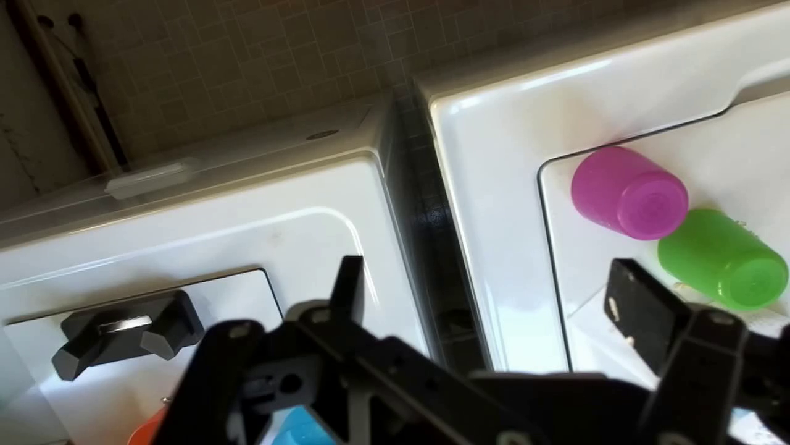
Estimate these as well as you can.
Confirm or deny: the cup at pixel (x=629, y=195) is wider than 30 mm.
Yes

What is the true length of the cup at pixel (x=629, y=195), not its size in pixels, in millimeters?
Looks like 100 mm.

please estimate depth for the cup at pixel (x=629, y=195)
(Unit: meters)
0.351 m or so.

